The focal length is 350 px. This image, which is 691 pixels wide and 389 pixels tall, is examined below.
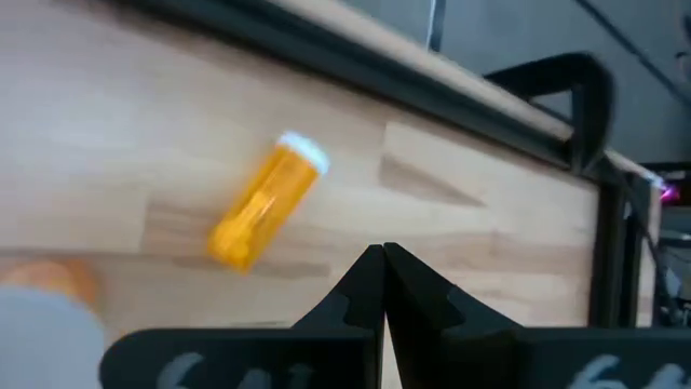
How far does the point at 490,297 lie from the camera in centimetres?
26.8

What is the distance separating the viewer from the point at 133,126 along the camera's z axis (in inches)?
5.35

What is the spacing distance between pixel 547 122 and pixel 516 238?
0.100 meters

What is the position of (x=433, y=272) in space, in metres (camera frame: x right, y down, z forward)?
(0.020, 0.018, 0.083)

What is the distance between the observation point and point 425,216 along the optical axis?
22.6cm

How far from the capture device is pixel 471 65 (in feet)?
5.077

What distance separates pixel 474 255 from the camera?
25.6 centimetres

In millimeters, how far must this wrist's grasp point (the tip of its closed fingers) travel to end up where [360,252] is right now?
89

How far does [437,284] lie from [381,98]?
0.485 ft

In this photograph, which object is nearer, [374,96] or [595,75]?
[374,96]

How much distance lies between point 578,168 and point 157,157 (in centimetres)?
31.2

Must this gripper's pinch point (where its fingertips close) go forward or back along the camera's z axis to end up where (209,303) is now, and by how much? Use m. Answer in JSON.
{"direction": "forward", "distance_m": 0.043}

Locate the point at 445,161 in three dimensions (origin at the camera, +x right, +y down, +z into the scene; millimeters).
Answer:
(65, -24, 235)

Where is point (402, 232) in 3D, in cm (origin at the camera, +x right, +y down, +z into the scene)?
(3.3, 2.2, 21.5)

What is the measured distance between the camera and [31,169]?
120 millimetres

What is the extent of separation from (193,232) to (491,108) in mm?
204

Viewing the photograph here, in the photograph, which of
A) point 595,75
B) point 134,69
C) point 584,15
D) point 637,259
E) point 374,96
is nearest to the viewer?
point 134,69

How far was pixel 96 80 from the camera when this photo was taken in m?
0.129

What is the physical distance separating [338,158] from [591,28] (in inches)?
106.42

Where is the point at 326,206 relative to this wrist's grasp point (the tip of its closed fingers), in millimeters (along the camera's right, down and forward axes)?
(-22, -14, 76)

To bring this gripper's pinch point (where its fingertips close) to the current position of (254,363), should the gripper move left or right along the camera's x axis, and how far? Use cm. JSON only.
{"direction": "left", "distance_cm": 2.0}

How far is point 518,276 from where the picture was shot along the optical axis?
0.290 m

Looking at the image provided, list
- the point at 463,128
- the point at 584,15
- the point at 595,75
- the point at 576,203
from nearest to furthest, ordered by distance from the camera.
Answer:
the point at 463,128 → the point at 595,75 → the point at 576,203 → the point at 584,15

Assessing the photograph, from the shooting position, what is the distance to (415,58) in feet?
0.654

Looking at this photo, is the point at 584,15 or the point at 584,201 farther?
the point at 584,15

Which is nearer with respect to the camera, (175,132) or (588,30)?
(175,132)

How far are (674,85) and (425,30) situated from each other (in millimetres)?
2924
